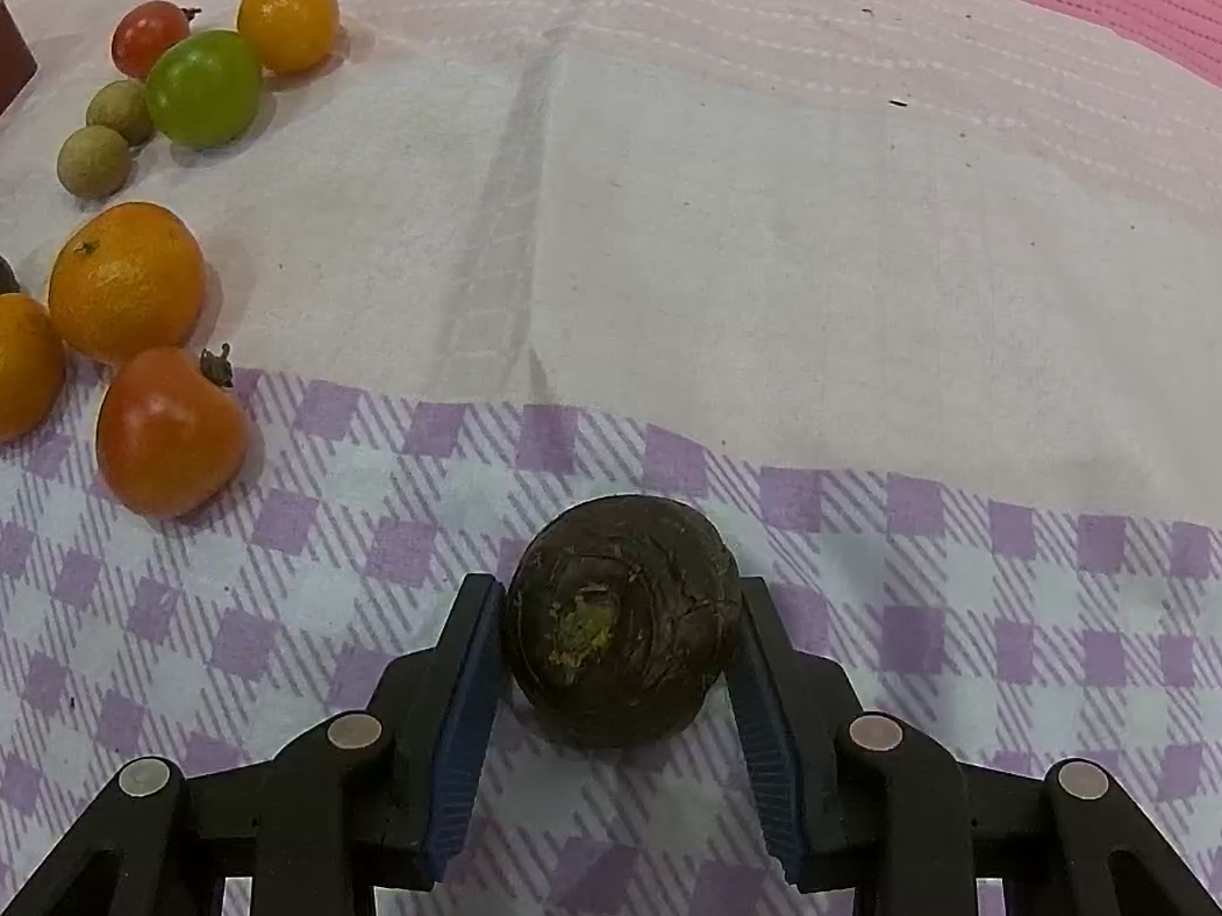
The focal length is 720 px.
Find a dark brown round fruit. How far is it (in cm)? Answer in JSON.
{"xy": [622, 607], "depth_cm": 10.2}
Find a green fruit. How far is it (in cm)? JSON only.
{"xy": [202, 87], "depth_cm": 16.7}
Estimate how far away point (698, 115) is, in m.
0.187
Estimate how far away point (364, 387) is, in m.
0.148
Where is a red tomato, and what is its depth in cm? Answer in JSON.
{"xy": [151, 29], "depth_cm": 19.2}
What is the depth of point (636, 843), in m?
0.107
